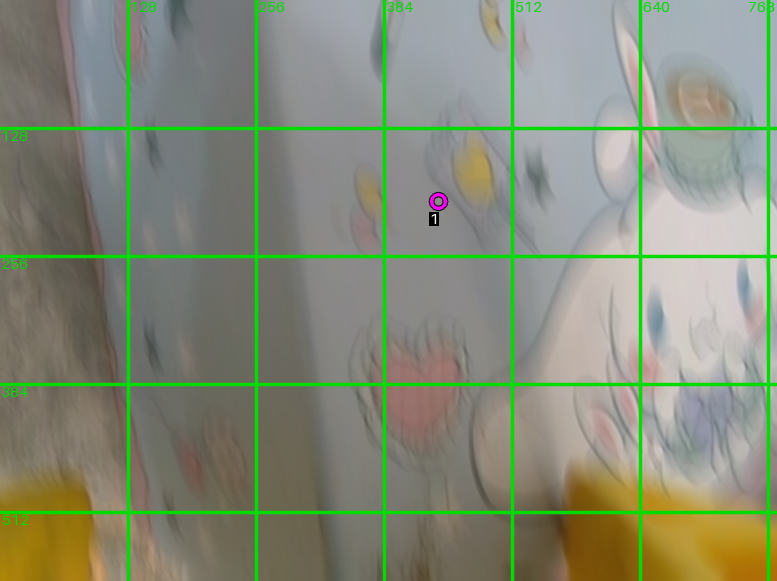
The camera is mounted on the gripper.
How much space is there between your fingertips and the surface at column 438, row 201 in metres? approx. 0.048 m
